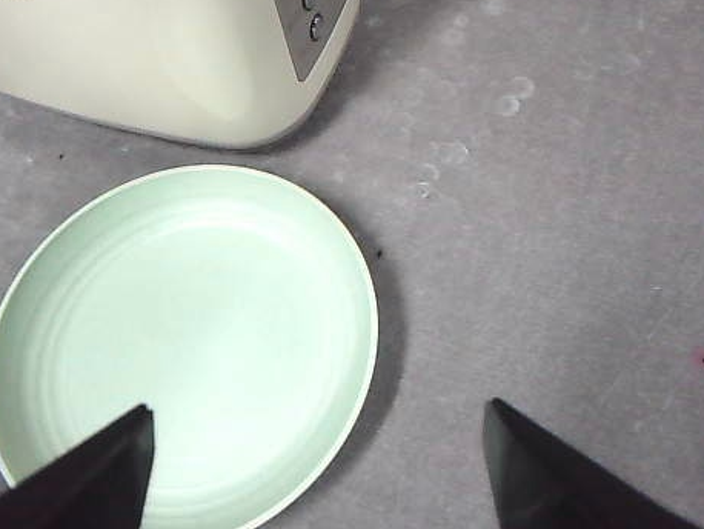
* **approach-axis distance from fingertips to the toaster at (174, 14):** 223 millimeters
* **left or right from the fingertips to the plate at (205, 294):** left
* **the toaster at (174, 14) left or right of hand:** left
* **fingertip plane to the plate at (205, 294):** 235 millimeters
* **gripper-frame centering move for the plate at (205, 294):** left: 61 millimeters / down: 81 millimeters
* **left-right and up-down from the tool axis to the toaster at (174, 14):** left: 64 millimeters / up: 61 millimeters
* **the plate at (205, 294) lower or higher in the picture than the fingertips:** higher
